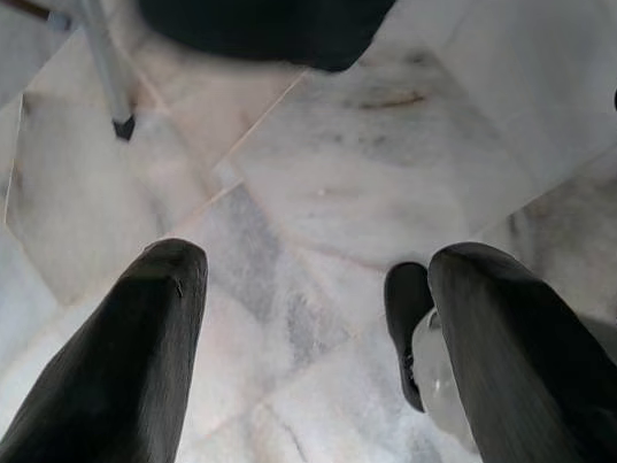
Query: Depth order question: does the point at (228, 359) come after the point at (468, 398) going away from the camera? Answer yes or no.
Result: Yes.
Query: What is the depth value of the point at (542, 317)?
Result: 6.8 centimetres.
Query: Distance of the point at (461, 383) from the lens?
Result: 9.1 centimetres.
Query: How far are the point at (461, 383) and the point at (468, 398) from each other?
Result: 0.5 centimetres.
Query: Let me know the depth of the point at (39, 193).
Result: 65.5 centimetres.
